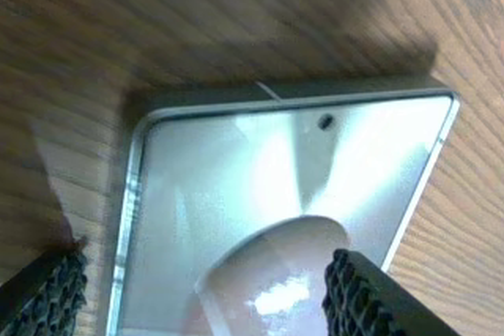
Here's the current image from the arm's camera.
State the gripper-frame displacement from the fingertips to the phone.
[A] 0.011 meters right, 0.020 meters up, 0.011 meters forward
[B] 0.011 meters right, 0.020 meters down, 0.011 meters forward
[A] 0.011 meters right, 0.020 meters up, 0.011 meters forward
